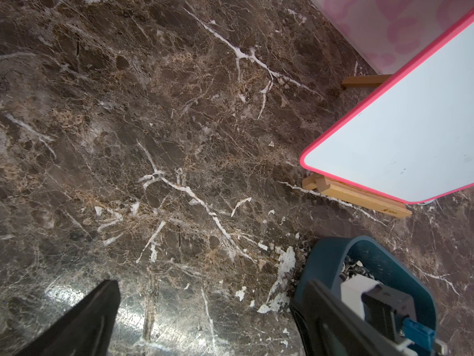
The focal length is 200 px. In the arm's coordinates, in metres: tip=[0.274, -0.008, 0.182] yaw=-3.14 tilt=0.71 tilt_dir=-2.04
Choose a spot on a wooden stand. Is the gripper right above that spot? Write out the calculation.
Wooden stand: at (336, 189)
Going straight down, the gripper lands at: (161, 240)
Gap right in the picture ~ 0.229 m
Gap up in the picture ~ 0.061 m
Picture right, in the arm's axes = (cos(yaw), sin(yaw)) = (cos(-3.14), sin(-3.14)) = (-1.000, -0.002)
Picture up, in the arm's axes = (-sin(yaw), cos(yaw)) = (0.002, -1.000)
Move = gap right * picture right + gap up * picture up = 0.229 * (-1.000, -0.002) + 0.061 * (0.002, -1.000) = (-0.229, -0.061) m
Goal = tip + move = (0.274, -0.008) + (-0.229, -0.061) = (0.045, -0.069) m
Length of the move = sqrt((-0.229)**2 + (-0.061)**2) = 0.237 m
Lined up (within 0.02 m)? 0.237 >= 0.02, so no
